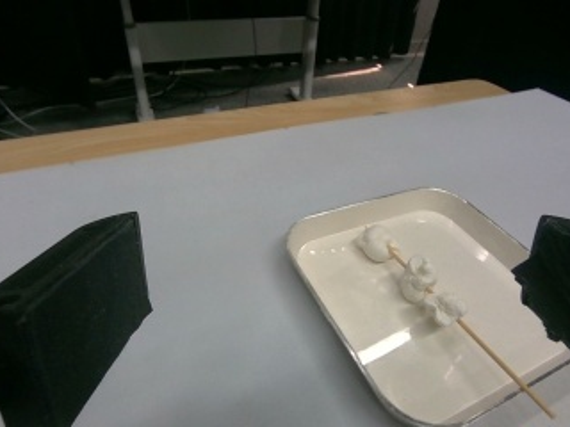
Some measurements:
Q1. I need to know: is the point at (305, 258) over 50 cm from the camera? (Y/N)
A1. N

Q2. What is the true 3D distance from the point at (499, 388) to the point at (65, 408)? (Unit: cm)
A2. 20.6 cm

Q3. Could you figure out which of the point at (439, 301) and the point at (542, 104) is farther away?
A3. the point at (542, 104)

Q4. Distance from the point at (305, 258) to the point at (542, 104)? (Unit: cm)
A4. 43.0 cm

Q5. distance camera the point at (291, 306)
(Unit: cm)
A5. 23.3 cm

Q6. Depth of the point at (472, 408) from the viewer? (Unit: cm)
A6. 18.6 cm

